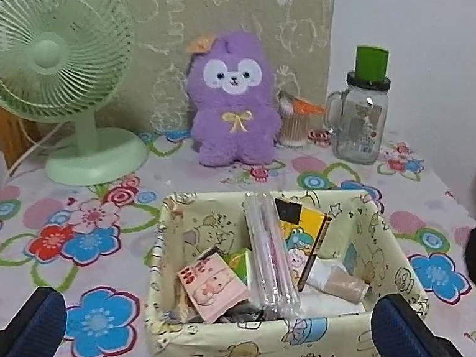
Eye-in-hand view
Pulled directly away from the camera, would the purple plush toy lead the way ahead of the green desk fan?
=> yes
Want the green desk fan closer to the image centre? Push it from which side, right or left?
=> left
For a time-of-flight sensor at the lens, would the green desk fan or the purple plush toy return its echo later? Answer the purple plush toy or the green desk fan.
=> the purple plush toy
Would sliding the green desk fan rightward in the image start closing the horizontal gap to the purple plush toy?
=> yes
